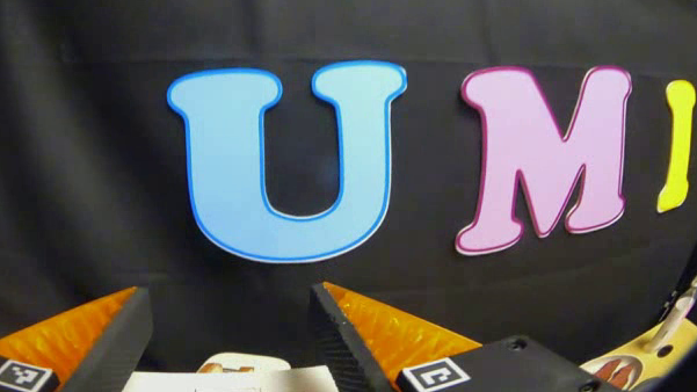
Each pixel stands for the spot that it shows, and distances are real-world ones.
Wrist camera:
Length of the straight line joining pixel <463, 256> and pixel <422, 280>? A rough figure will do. roughly 3 inches
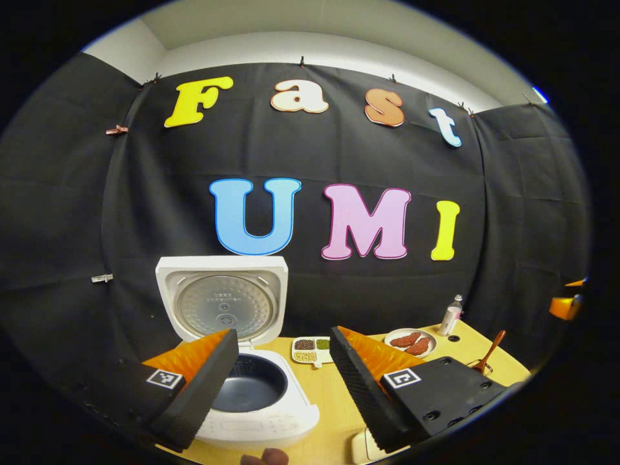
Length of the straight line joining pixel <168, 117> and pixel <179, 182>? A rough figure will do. roughly 14 inches
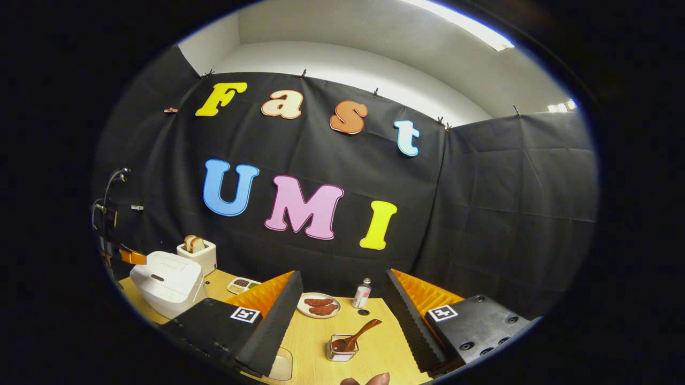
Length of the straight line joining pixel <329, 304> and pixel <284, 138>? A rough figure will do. roughly 36 inches
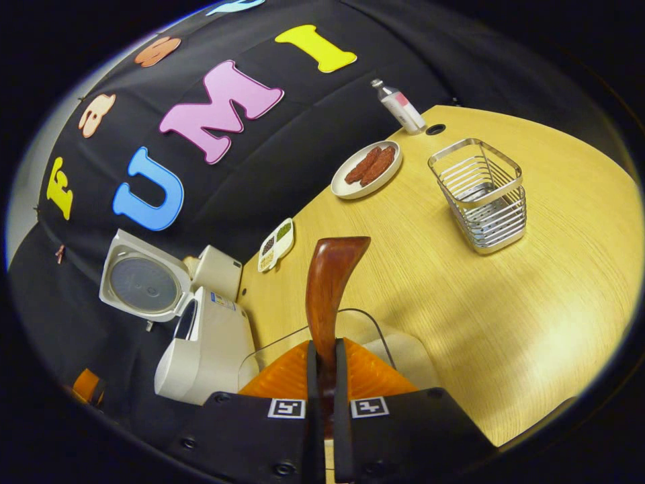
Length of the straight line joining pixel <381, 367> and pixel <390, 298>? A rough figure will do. roughly 6 inches
